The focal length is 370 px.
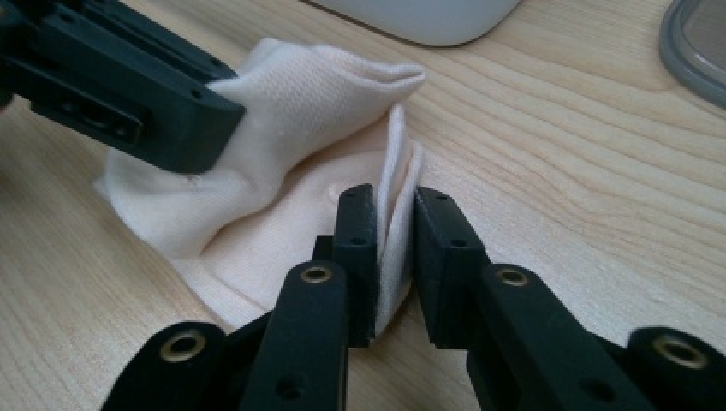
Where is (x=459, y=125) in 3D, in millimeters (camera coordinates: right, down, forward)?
(35, -29, 135)

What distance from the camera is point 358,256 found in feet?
0.237

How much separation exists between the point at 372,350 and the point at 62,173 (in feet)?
0.436

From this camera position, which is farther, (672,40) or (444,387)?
(672,40)

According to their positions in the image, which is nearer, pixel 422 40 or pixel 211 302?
pixel 211 302

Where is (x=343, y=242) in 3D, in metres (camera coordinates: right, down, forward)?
(-0.004, 0.007, 0.073)

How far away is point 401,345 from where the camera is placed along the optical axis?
0.099 metres

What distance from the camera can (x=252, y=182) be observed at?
0.094m

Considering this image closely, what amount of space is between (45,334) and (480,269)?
0.407 ft

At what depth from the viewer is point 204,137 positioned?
78mm

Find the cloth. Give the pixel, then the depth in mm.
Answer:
(300, 112), 86 mm

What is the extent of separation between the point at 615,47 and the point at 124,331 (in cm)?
20.3

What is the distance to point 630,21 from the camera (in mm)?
156

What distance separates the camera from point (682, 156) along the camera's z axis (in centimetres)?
12.1

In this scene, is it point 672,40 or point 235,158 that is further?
point 672,40

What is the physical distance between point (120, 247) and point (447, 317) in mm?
108

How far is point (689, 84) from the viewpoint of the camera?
134 mm

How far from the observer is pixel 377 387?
94 millimetres
